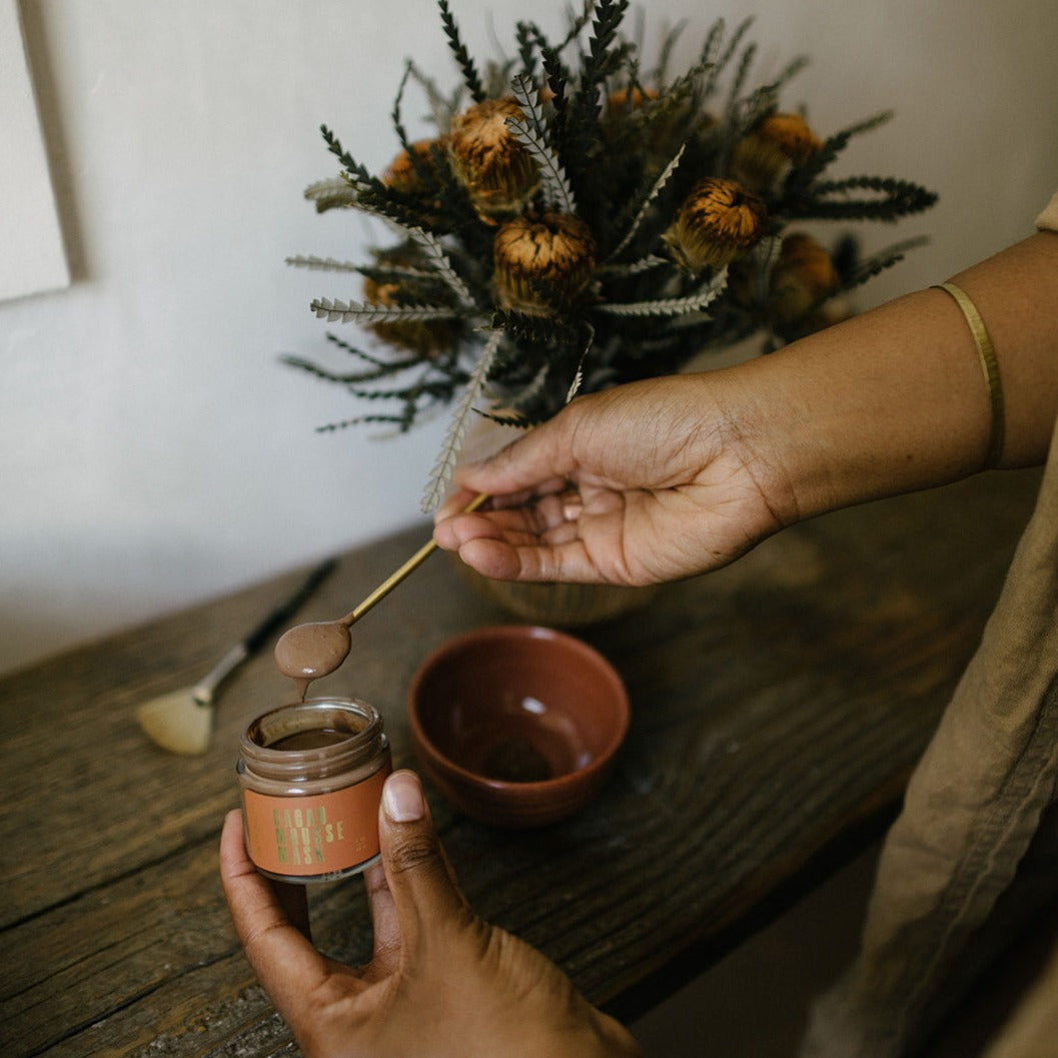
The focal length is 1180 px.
Question: Please give distance of the gold bangle bracelet at pixel <986, 369> from the terracotta bowl at pixel <516, 723>. No need to be exact. Say it as you would aloud.
Answer: Twenty-six centimetres.

Question: What width must the gripper clear to close on the glass jar at pixel <313, 790>? No need to be exact. Say it as you would aloud.
Answer: Five centimetres.

Question: the depth at the glass jar at pixel <313, 790>? No need to be exact. Say it as you would aloud.
Answer: Forty-two centimetres.

Question: What would you say the width of the terracotta bowl is? No need to be exact. Say it as you would aloud.
Answer: Ten centimetres.

Question: Tell me how far into the scene the gold bangle bracelet sits, measured from the camera. No need to be exact. Say it as you would aloud.
Answer: Forty-six centimetres.

Question: What's the overall length of the gold bangle bracelet? No need to be exact. Say it as you would aloud.
Answer: Seven centimetres.

